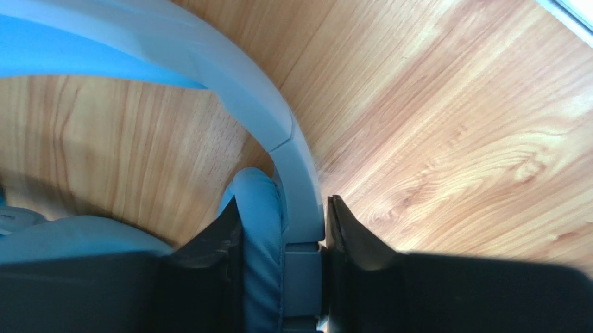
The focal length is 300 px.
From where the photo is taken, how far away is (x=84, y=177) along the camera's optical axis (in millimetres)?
163

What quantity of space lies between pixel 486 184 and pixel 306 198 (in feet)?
0.384

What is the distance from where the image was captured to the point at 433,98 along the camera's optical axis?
12.6 centimetres

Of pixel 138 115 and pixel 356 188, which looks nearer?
pixel 138 115

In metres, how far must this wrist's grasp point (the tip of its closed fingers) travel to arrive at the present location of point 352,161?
0.037

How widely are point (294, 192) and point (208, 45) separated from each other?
0.054m

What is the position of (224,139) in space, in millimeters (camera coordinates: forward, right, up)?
(143, -32, 12)

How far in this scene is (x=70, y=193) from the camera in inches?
6.78

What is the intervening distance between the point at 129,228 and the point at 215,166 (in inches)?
3.32

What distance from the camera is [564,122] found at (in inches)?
5.27

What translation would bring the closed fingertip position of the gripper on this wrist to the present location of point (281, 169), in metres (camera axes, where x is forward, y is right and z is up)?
(-0.048, -0.003, 0.016)

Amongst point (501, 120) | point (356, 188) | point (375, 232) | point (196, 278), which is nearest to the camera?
point (196, 278)

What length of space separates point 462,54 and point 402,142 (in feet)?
0.149

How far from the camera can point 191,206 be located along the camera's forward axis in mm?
179

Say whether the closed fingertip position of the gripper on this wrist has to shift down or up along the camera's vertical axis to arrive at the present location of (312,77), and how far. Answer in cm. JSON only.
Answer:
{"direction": "up", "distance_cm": 5.3}

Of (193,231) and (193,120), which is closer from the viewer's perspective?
(193,120)

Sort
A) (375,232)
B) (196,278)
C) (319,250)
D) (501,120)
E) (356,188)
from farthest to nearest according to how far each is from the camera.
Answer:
1. (375,232)
2. (356,188)
3. (501,120)
4. (319,250)
5. (196,278)

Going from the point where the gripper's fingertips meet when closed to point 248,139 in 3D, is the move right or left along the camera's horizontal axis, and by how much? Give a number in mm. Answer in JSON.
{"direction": "left", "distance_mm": 21}

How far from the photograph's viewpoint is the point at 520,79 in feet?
0.392

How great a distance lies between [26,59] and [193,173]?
0.081m

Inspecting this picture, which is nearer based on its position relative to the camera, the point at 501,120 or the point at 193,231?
the point at 501,120

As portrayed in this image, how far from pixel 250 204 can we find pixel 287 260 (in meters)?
0.025

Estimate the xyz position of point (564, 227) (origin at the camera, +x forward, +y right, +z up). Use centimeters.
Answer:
(19.1, 17.6, -4.0)

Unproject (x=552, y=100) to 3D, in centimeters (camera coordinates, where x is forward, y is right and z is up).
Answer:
(12.6, 11.1, 2.8)

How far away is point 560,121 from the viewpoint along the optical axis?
133 mm

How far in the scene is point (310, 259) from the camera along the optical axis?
4.21 inches

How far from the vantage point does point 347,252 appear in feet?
0.262
